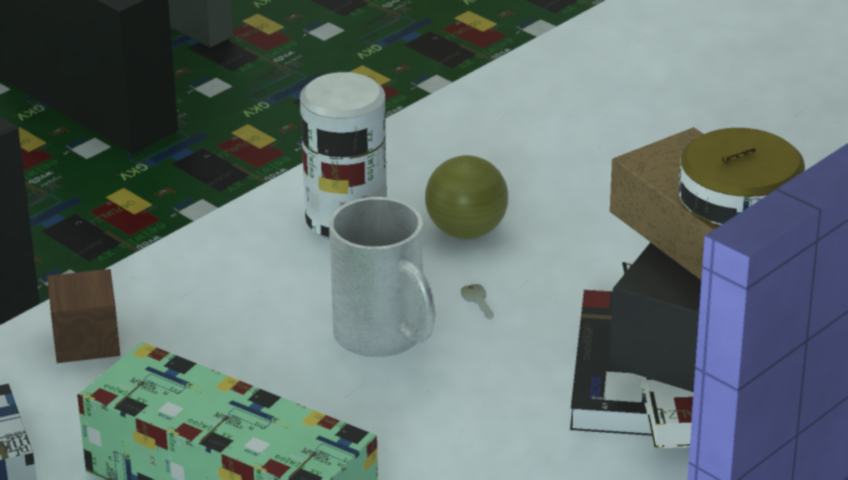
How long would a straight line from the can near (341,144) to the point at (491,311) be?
0.17 m

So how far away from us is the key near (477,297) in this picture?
1.83 m

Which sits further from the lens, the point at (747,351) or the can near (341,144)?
the can near (341,144)

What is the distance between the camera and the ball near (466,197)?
1.86 m

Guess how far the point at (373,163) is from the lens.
1.87 m

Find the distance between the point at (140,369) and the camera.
1.65 m

